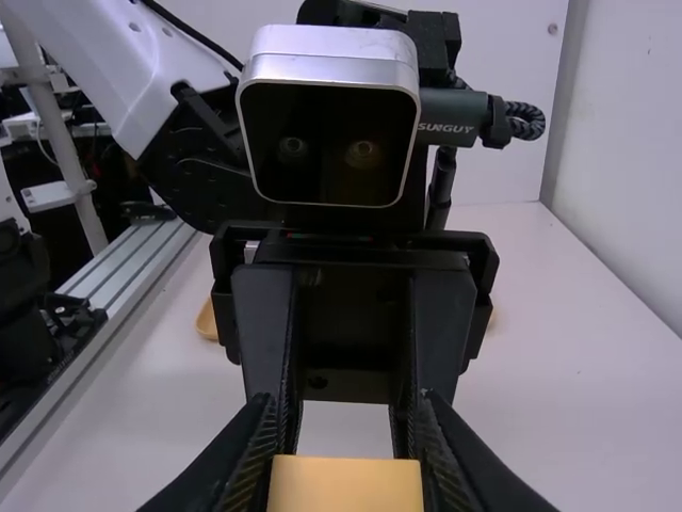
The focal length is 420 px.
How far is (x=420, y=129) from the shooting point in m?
0.102

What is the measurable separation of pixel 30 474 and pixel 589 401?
20.58 inches

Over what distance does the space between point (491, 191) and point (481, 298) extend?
751 mm

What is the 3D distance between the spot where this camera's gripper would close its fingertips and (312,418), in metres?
0.334

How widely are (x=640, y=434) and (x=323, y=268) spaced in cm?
38.5

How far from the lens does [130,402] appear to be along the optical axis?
0.440 meters

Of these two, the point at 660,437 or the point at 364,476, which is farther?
the point at 660,437

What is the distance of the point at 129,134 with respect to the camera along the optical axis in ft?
0.694

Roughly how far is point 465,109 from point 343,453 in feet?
1.119

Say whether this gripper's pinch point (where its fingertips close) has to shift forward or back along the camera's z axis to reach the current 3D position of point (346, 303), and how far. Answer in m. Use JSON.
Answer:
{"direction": "forward", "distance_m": 0.043}

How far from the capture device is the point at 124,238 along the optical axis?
73.0 centimetres

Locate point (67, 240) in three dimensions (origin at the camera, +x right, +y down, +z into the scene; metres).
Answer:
(-0.839, -0.062, 1.265)

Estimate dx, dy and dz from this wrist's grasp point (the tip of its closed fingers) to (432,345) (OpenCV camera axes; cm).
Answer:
(2.4, -1.2, 2.0)

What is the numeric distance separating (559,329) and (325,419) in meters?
0.298

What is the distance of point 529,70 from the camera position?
0.736 metres

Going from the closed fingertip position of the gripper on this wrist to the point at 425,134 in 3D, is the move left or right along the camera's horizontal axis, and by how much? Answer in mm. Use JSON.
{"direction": "right", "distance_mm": 20}

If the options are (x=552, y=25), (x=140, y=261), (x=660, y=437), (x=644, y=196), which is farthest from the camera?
(x=552, y=25)

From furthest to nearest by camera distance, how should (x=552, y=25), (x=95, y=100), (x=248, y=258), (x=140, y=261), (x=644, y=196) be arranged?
(x=552, y=25) → (x=140, y=261) → (x=644, y=196) → (x=95, y=100) → (x=248, y=258)

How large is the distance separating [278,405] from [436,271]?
0.062 meters

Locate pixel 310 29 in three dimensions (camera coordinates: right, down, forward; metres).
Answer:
(-0.007, -0.054, 0.098)

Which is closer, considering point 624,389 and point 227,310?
point 227,310

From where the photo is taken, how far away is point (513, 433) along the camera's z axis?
374 millimetres

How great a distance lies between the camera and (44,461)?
38.4 cm

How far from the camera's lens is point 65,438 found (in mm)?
405

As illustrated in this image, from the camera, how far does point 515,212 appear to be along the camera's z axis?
2.614 feet

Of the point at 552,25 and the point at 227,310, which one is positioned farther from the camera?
the point at 552,25

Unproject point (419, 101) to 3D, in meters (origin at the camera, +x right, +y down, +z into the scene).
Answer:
(0.017, -0.034, 0.089)
